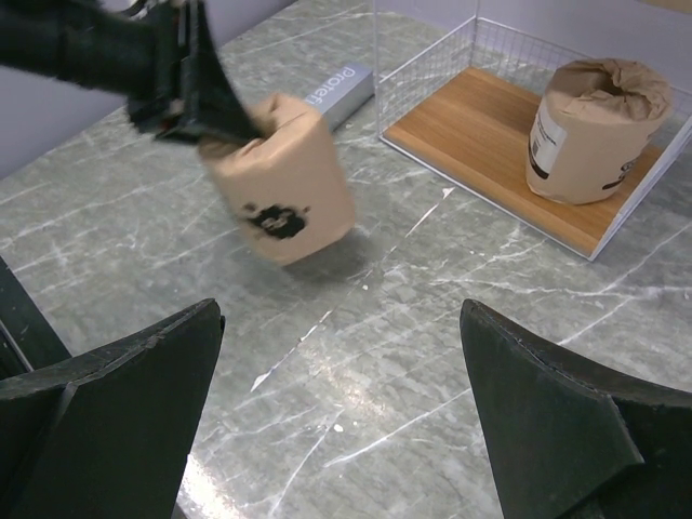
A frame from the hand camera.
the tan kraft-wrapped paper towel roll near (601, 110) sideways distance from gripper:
8.8in to the right
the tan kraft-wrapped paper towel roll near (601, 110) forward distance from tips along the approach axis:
10.3in
